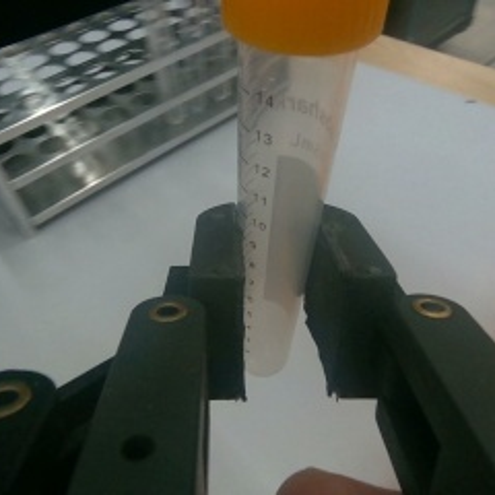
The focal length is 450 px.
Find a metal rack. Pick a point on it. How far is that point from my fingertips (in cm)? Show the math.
Where the fingertips would meet: at (275, 273), depth ≈ 11.2 cm
Metal rack: at (62, 108), depth ≈ 25.5 cm
Ahead = object depth − fingertip depth = 25.5 − 11.2 = 14.3 cm
Right of the fingertips ≈ -11.0 cm
Down from the fingertips ≈ -8.6 cm
Straight-line distance = √(ahead² + right² + down²) = √(14.3² + (-11.0)² + (-8.6)²) = 20.0 cm
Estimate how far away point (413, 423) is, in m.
0.070
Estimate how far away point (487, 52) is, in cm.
182.6
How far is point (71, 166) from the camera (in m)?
0.282
